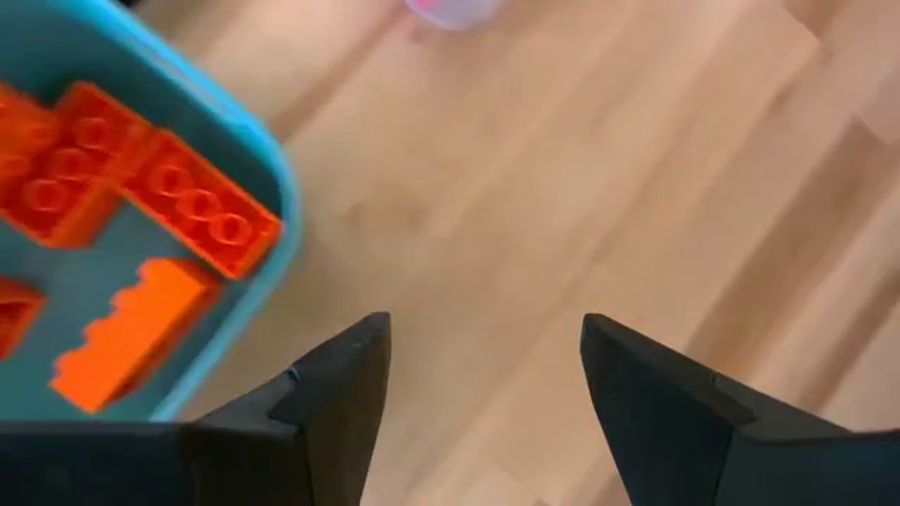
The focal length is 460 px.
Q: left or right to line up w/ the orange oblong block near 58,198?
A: Hmm, left.
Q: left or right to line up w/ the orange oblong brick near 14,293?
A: Hmm, left.
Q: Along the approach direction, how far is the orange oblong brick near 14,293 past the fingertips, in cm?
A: 8.2 cm more.
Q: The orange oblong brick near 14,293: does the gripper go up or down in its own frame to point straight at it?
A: You'd move down.
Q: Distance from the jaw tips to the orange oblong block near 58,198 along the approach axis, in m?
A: I'd say 0.087 m.
